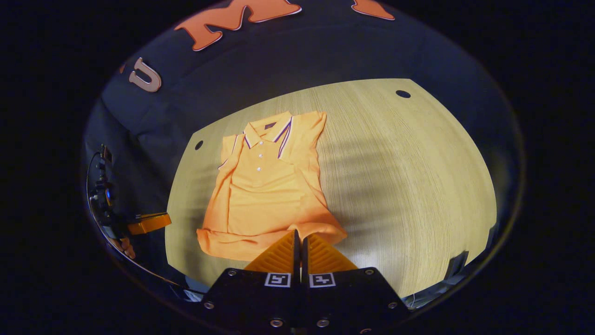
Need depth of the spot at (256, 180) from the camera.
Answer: 33.5 cm.
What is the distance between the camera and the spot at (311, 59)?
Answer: 34.5 cm.
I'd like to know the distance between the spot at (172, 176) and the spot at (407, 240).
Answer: 115.6 cm.
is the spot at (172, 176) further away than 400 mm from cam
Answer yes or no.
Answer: Yes.
